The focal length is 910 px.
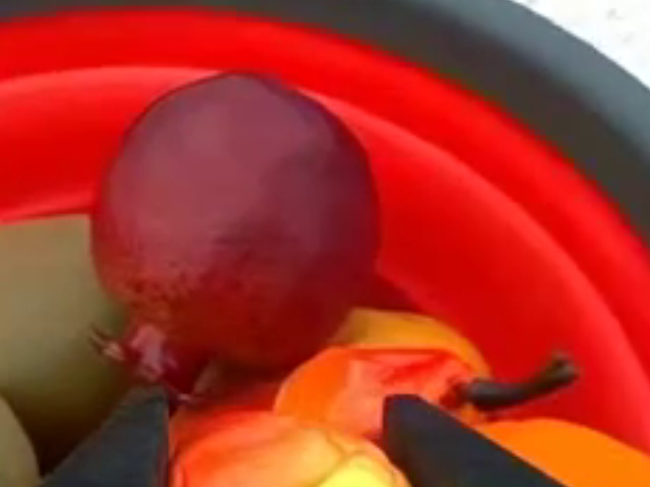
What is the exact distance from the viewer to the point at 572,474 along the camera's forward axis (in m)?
0.124

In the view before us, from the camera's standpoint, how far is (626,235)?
164 millimetres

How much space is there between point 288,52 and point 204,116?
51 millimetres

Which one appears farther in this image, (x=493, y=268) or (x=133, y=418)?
(x=493, y=268)

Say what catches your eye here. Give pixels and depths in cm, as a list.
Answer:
- dark red round fruit (237, 215): 13.1 cm

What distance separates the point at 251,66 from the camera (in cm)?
18.7

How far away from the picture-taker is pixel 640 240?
16.2cm

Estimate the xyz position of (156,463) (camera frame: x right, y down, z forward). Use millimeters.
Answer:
(-16, 21, 85)

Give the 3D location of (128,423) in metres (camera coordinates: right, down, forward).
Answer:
(-0.021, 0.019, 0.094)

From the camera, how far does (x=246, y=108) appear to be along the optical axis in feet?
0.462

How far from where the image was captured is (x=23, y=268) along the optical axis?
16.0 centimetres

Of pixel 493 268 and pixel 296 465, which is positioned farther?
pixel 493 268

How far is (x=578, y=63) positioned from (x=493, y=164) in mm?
24

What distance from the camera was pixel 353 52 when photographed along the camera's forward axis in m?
0.184

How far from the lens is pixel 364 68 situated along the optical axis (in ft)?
0.607

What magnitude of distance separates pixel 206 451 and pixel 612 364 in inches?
3.72

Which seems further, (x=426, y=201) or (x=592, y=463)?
(x=426, y=201)

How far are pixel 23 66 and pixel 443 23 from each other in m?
0.083
